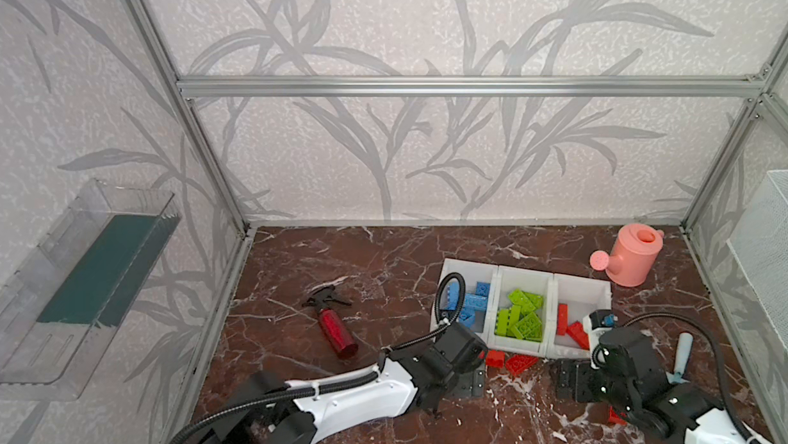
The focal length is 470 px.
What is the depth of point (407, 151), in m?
1.108
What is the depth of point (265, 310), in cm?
106.9
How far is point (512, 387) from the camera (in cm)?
94.4
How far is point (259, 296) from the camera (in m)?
1.091
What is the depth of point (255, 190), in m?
1.186
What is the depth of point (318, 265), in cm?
114.8
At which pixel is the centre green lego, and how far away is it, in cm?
(530, 327), 98.2 cm
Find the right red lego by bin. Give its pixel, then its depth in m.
(516, 365), 0.953 m
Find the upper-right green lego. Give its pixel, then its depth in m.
(518, 297), 1.058 m
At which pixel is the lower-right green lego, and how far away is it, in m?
(515, 330), 0.968 m
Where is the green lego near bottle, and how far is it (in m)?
(503, 315), 1.017 m
